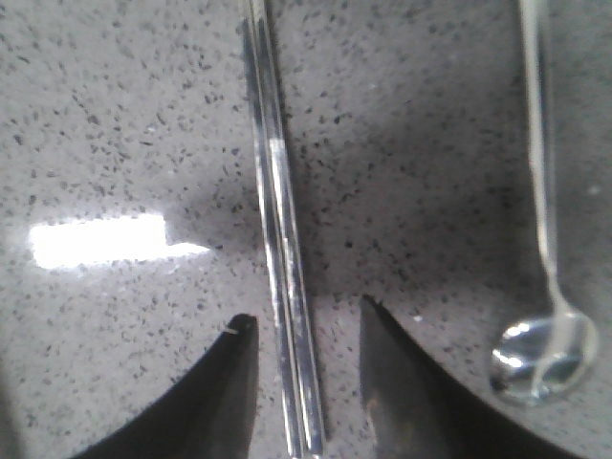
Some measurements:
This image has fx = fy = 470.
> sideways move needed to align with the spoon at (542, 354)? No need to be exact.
Right by 3 in
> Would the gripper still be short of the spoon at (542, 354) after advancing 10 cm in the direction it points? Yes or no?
No
